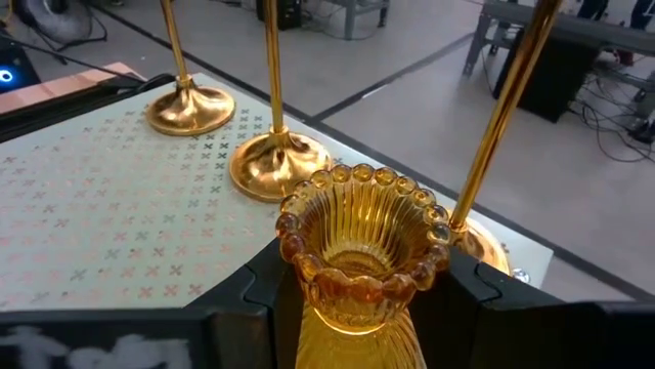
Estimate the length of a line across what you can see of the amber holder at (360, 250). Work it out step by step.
Actual size: about 3.4 cm
Edges: (294, 266), (446, 266)
Size in the image = 446 - 294 = 152 px
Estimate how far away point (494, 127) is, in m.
0.130
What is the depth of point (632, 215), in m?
1.650
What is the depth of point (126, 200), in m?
0.194
